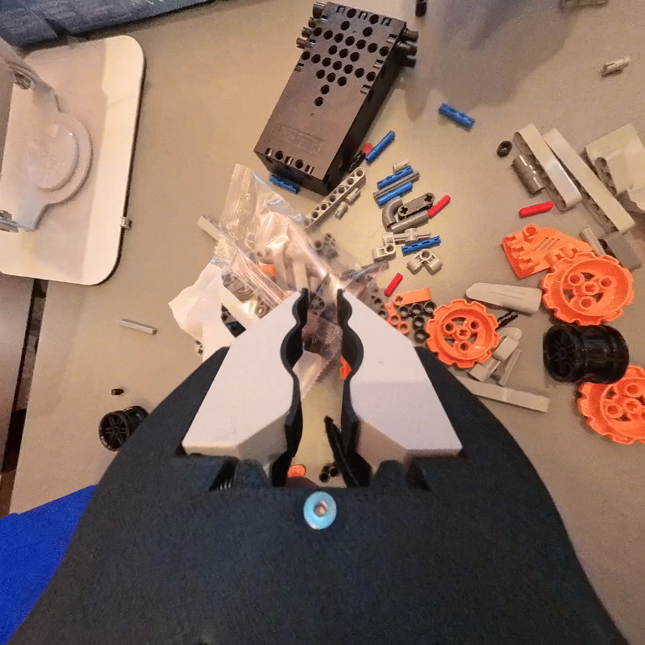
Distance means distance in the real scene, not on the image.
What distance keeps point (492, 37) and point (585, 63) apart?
56mm

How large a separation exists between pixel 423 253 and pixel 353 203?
0.061 meters

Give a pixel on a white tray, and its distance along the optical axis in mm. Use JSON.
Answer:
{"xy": [129, 138], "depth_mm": 238}

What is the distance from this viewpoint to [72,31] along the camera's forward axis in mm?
259

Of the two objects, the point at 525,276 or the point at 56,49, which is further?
the point at 56,49

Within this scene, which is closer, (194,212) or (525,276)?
(525,276)

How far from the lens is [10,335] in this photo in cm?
27.3

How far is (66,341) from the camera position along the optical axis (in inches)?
10.00

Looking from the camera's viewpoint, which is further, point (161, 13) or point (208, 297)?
point (161, 13)

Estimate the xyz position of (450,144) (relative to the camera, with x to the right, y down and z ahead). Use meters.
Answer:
(0.083, -0.115, 0.176)

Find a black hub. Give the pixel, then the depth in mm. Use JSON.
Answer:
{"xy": [586, 352], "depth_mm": 130}

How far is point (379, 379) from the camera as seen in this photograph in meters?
0.082

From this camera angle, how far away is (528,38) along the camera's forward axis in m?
0.166

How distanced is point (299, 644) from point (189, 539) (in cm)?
2.3

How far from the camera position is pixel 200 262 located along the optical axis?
22.0cm

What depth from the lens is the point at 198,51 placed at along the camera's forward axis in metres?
0.227

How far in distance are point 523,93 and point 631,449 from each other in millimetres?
214

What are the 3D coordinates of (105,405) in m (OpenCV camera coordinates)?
(-0.192, 0.074, 0.240)

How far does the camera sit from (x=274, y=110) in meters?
0.181
